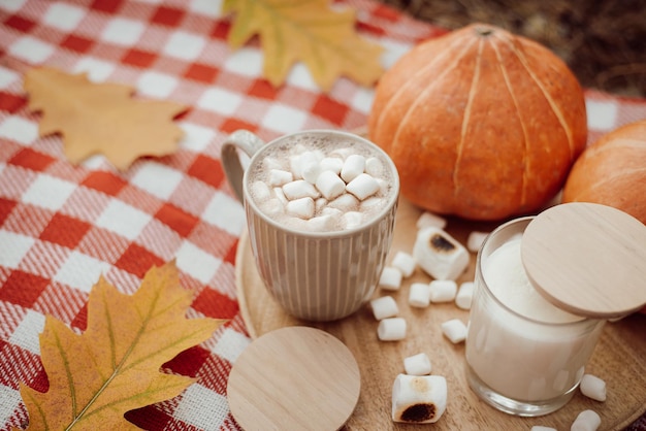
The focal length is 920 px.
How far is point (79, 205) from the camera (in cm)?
63.4
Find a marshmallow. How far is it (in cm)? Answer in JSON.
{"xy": [419, 398], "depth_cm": 50.7}
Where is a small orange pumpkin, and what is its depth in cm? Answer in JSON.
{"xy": [480, 123], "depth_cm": 58.1}
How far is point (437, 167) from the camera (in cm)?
59.4
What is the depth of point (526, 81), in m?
0.59
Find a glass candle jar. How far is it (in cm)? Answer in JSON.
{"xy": [521, 334], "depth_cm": 48.0}
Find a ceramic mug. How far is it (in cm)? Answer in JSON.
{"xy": [307, 247], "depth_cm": 50.0}
